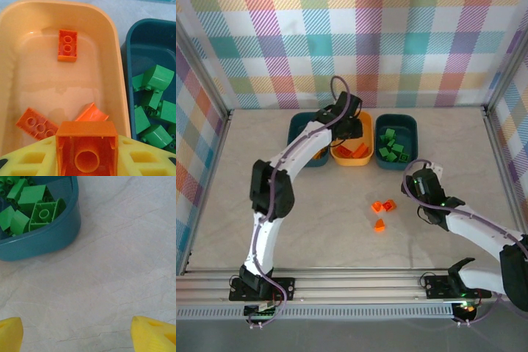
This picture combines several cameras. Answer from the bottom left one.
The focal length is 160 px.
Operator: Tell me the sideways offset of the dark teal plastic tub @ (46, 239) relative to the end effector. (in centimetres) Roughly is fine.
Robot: left 3
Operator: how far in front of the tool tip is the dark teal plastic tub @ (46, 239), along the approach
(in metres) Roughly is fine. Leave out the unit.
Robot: 0.10
